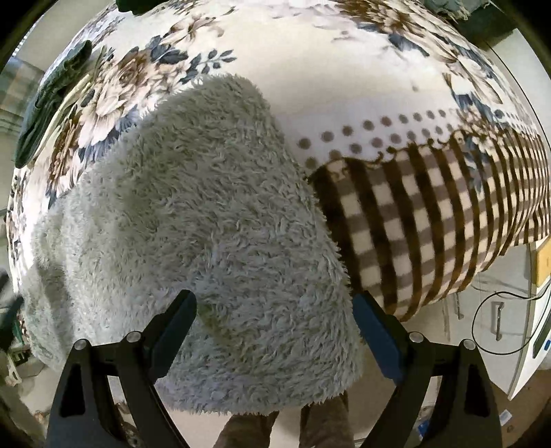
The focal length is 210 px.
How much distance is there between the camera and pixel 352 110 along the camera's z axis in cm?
15.7

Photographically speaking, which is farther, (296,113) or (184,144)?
(296,113)

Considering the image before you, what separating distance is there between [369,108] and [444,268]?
6.54 inches

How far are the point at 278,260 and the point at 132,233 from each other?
99 mm

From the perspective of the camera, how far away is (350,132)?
15.6 centimetres

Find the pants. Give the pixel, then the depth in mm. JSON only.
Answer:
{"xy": [193, 214], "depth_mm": 115}

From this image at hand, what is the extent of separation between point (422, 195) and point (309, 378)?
165 mm

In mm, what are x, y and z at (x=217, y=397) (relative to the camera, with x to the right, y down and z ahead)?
(-41, 115, 109)

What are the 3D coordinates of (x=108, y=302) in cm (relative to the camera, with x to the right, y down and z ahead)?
(-13.3, 5.5, 12.1)

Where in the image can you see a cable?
(473,321)

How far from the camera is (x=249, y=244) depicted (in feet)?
0.377

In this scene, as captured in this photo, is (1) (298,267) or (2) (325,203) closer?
(1) (298,267)

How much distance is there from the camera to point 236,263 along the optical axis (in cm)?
11.5

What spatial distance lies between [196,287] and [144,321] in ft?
0.178

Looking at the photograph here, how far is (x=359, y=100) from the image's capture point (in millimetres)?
156

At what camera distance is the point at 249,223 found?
0.114 m

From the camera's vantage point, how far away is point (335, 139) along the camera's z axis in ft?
0.520

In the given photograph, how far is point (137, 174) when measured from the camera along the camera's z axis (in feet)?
0.364
